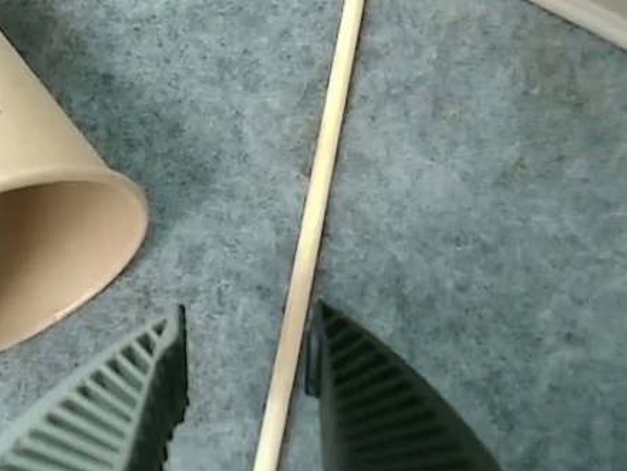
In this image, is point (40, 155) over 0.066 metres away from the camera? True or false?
True.
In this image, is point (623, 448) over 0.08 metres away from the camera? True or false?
True.
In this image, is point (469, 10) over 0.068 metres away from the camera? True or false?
True.
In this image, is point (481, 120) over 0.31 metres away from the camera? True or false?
False.
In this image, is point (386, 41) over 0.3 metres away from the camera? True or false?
False.
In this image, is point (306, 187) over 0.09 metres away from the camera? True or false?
True.
